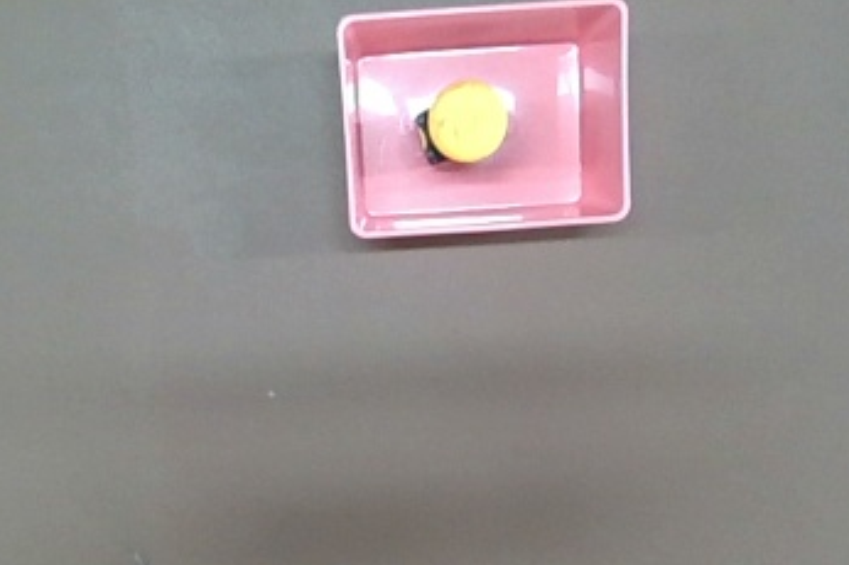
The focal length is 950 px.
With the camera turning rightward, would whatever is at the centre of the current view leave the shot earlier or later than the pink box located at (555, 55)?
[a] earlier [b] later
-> a
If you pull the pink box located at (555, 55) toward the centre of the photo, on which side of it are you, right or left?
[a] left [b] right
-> a
